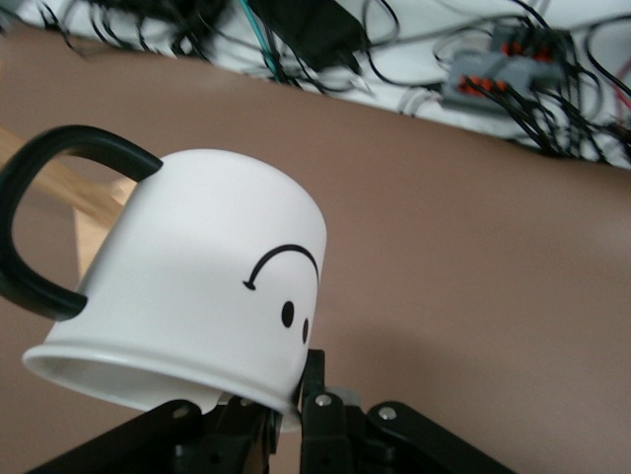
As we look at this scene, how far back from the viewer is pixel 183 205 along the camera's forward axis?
12.3 cm

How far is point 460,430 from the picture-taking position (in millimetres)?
365

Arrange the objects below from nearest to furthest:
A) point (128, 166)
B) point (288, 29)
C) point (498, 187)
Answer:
point (128, 166)
point (498, 187)
point (288, 29)

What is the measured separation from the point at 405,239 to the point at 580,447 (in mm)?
252

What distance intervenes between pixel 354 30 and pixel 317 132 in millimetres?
153

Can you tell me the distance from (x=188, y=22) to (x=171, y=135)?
18.0 centimetres

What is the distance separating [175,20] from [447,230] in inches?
20.07

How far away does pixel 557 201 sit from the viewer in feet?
1.379

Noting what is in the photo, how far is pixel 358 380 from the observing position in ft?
1.285

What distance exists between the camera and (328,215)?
45.4 cm

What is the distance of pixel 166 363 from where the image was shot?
0.099 meters

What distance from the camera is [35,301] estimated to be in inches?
3.86

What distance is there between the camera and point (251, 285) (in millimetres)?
118

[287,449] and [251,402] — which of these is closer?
[251,402]

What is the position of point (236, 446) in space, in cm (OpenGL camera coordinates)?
(-1.9, -4.8, -8.9)

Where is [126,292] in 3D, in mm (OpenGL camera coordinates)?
(-54, -14, -106)

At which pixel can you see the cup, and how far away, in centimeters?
[202,297], 10.9 centimeters
